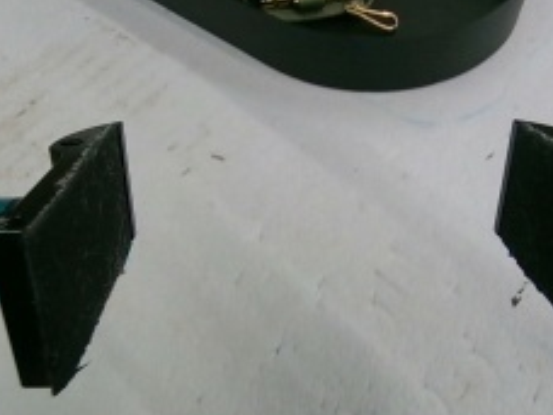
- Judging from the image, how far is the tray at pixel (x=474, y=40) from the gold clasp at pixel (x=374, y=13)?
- 53 mm
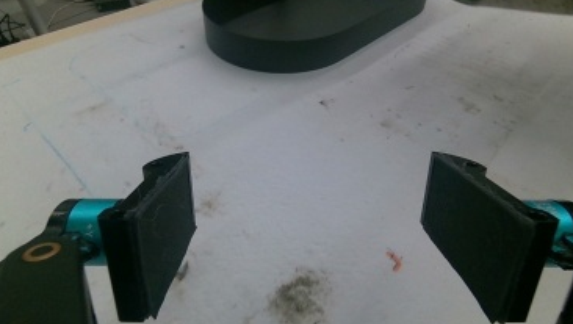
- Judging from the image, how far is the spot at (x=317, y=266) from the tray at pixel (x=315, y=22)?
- 288 mm
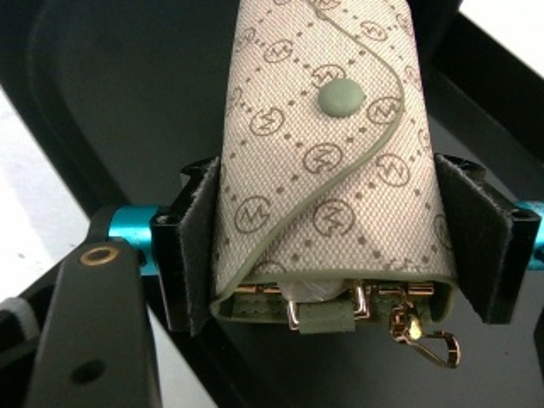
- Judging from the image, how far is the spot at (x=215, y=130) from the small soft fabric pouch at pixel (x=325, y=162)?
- 84 mm
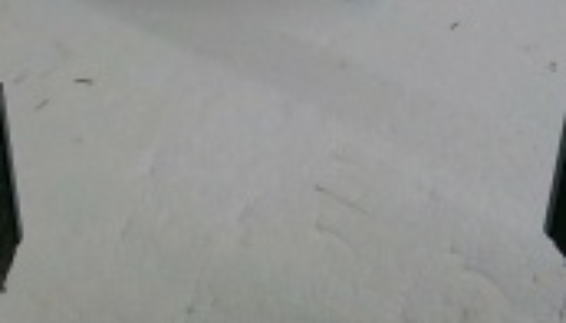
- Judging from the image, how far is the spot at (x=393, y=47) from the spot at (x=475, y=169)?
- 47 mm
